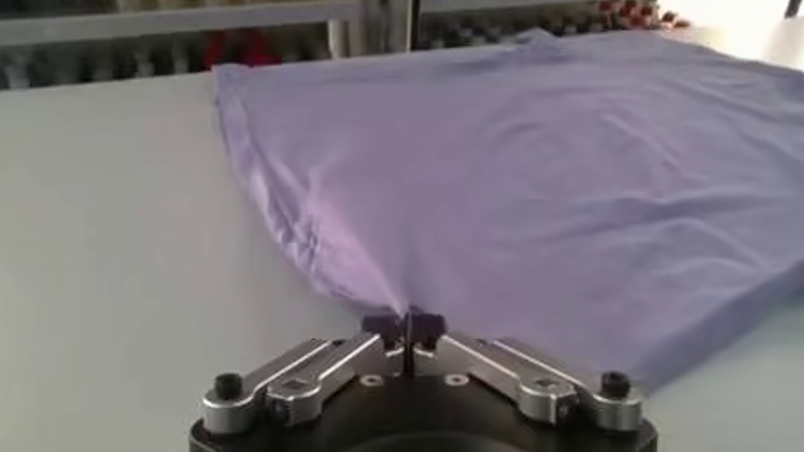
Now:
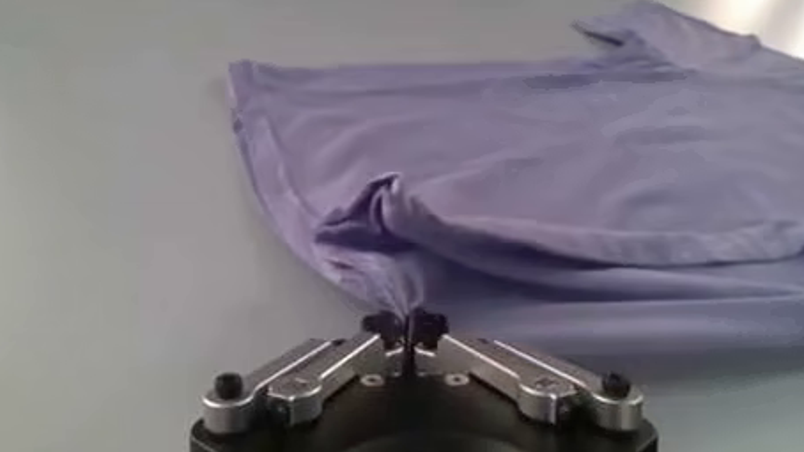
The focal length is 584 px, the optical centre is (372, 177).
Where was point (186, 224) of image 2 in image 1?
[130, 403]
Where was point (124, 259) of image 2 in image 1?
out of view
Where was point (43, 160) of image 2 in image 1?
out of view
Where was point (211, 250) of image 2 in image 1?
[158, 440]
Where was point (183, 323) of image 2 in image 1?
out of view
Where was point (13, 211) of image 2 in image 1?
out of view
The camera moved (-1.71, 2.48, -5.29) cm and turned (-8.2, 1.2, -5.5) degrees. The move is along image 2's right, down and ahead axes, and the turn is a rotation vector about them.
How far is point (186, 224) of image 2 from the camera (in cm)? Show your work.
In image 1: (130, 403)
Lens distortion: small
With the camera's turn undone = (130, 403) rotated by (8.2, -1.2, 5.5) degrees = (110, 289)
Parallax in x = 110 - 186 = -76 px
Pixels from centre = 110 - 372 = -262 px
Depth = (focal length * move right - pixels from centre * move ahead) / parallax = (584 * (-1.71) - (-262) * (-5.29)) / (-76) = (-998.64 - 1385.98) / (-76) = -2384.62 / (-76) = 31.4 cm
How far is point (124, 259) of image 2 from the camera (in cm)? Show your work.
In image 1: out of view, so can't triangulate
Estimated depth ~ 28.2 cm
